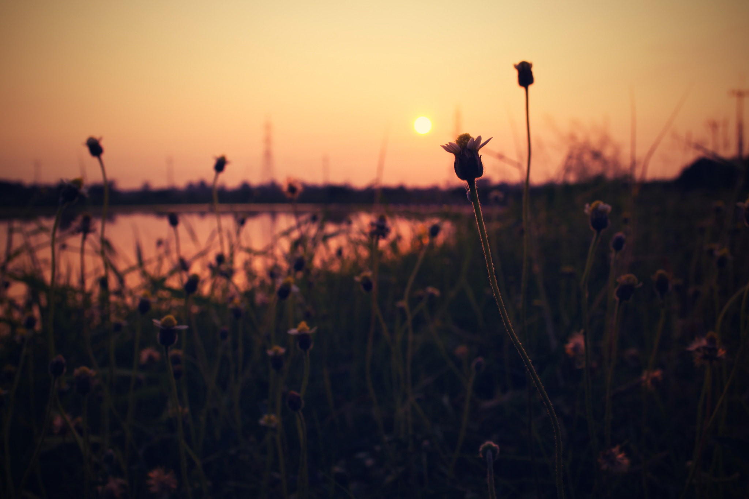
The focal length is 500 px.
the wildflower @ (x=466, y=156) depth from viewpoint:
13.4 centimeters
